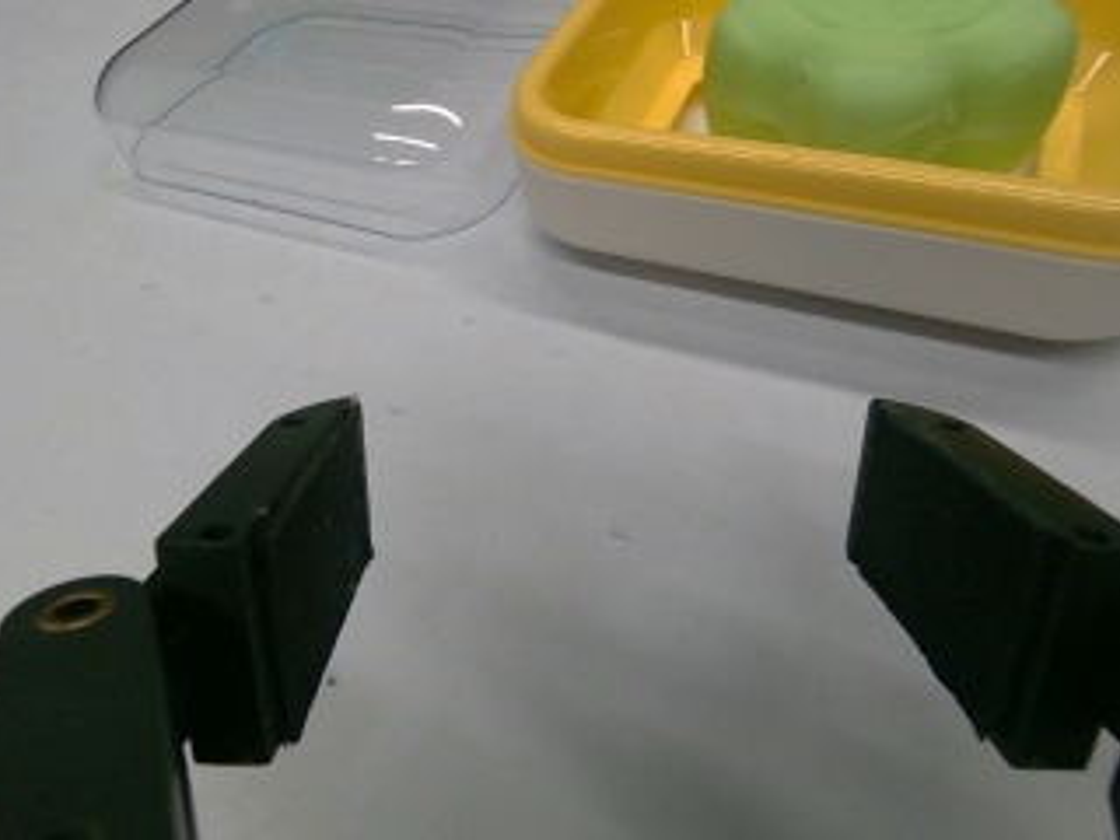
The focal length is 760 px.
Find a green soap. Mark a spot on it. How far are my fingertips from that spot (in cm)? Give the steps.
Where the fingertips would meet: pixel (605, 463), depth ≈ 11.2 cm
Green soap: pixel (915, 78), depth ≈ 12.8 cm
Ahead = object depth − fingertip depth = 12.8 − 11.2 = 1.6 cm
Right of the fingertips ≈ 5.4 cm
Down from the fingertips ≈ -6.4 cm
Distance = √(ahead² + right² + down²) = √(1.6² + 5.4² + (-6.4)²) = 8.5 cm
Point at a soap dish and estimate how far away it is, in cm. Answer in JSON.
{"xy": [1055, 253], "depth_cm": 12.0}
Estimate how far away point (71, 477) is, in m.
0.162
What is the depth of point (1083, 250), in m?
0.119
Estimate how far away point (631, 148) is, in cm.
14.2
